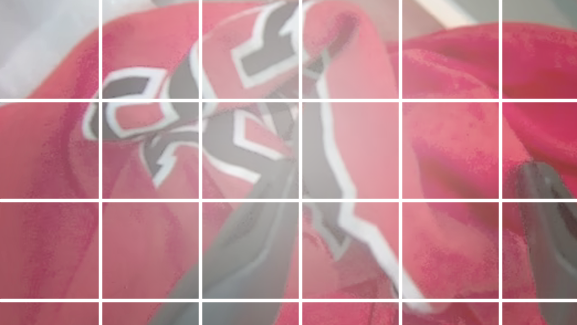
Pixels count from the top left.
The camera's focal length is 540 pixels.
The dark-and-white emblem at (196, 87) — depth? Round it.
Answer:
11 cm.
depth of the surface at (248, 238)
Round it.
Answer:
8 cm.
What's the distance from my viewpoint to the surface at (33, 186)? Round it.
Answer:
13 cm.
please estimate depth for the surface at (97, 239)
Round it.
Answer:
14 cm.
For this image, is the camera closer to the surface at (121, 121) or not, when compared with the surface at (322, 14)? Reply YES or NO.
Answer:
NO.
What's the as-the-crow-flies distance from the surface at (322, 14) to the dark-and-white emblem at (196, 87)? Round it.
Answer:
3 cm.
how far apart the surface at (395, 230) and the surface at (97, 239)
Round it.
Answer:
8 cm.
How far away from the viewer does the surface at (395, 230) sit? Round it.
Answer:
9 cm.
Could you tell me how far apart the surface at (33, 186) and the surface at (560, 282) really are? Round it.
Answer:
11 cm.
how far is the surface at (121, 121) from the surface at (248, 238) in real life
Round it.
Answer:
5 cm.
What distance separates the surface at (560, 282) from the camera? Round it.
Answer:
7 cm.
